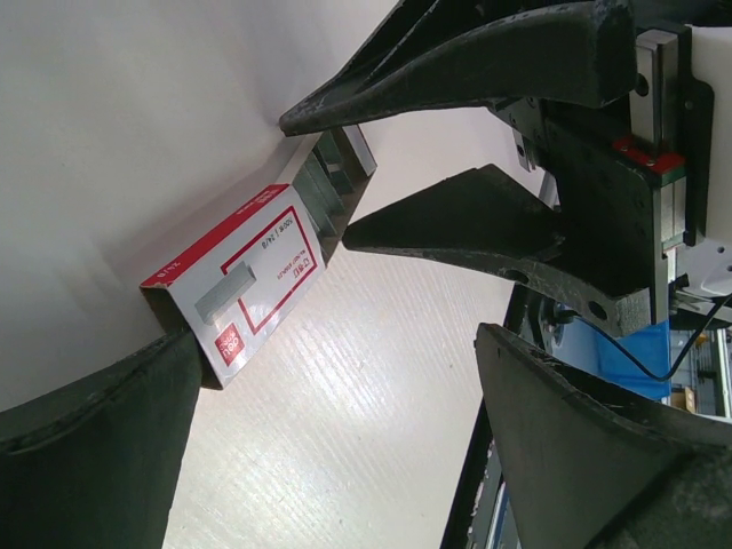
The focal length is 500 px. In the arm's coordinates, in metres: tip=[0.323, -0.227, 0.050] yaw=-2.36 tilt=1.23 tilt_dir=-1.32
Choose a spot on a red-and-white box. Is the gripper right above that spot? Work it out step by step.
Red-and-white box: at (236, 280)
Spot straight below the gripper: (339, 336)
Offset right in the image ≈ -0.013 m
Offset up in the image ≈ 0.017 m
Image right, in the arm's axes = (cos(yaw), sin(yaw)) = (cos(-2.36), sin(-2.36)) = (-0.710, -0.704)
Image up, in the arm's axes = (-sin(yaw), cos(yaw)) = (0.704, -0.710)
Move = offset right · image right + offset up · image up = -0.013 · (-0.710, -0.704) + 0.017 · (0.704, -0.710) = (0.021, -0.003) m
Target = tip + move = (0.323, -0.227) + (0.021, -0.003) = (0.344, -0.230) m
Distance to move = √(0.021² + (-0.003)²) = 0.021 m
Lined up (within 0.02 m)? 0.021 ≥ 0.02, so no
